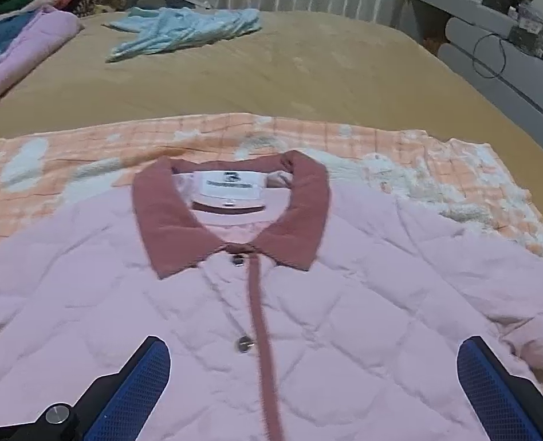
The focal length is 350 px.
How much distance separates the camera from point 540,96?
1160mm

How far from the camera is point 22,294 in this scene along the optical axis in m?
0.280

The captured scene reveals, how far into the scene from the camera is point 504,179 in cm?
52.4

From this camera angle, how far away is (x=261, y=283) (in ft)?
1.066

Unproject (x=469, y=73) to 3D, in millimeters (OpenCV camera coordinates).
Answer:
(1058, -835, 1601)

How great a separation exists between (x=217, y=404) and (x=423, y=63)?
3.729 ft

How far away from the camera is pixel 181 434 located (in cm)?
21.7

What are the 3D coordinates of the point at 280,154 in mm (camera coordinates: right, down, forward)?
(12, -88, 467)

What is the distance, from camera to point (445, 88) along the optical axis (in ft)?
2.775

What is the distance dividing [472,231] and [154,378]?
0.434 m

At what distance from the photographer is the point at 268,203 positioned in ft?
1.362

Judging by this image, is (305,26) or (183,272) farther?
(305,26)

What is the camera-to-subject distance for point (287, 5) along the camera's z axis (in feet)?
7.263

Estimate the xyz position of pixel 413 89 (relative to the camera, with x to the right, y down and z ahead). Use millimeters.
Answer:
(347, -337, 793)

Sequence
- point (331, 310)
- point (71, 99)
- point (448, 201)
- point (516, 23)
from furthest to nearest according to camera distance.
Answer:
point (516, 23) > point (71, 99) > point (448, 201) > point (331, 310)

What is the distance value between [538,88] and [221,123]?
1.466 m

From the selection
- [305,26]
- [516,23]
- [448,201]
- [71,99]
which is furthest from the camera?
[516,23]

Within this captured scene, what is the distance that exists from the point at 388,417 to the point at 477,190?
40.4 cm

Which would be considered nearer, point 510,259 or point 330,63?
point 510,259

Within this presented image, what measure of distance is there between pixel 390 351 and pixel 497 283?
151 mm

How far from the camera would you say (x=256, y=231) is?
0.377 metres

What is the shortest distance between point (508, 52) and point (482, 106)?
95.3cm

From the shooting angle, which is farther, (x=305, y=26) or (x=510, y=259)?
(x=305, y=26)
